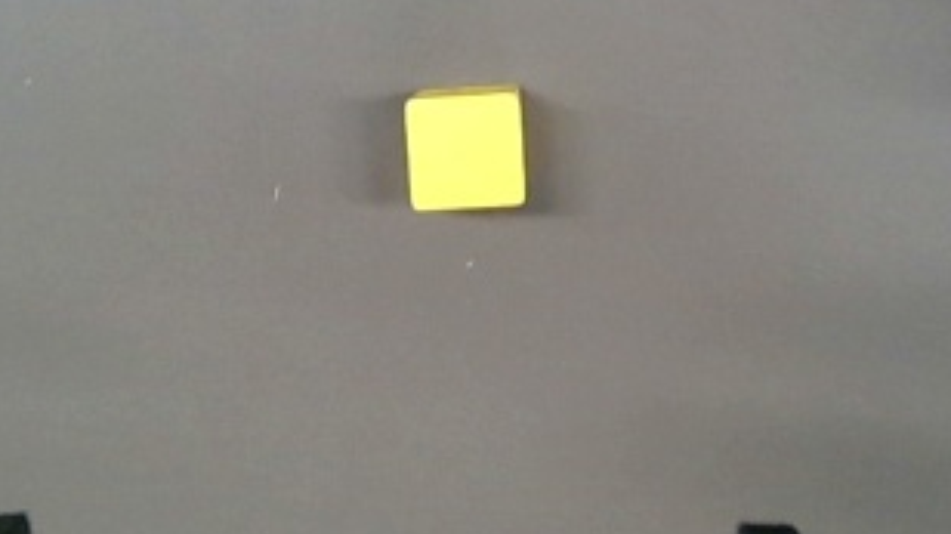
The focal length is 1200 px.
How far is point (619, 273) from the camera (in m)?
0.57
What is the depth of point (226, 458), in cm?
58.9
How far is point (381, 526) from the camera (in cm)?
58.9
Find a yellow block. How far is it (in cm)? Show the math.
Pixel: (461, 131)
Endpoints: (462, 91), (469, 208)
Span in the image = √((469 - 462)² + (208 - 91)²) = 117 px
Physical span ≈ 5.1 cm
Depth = focal length · physical span / span in the image = 1200 · 5.1 / 117 = 52.3 cm
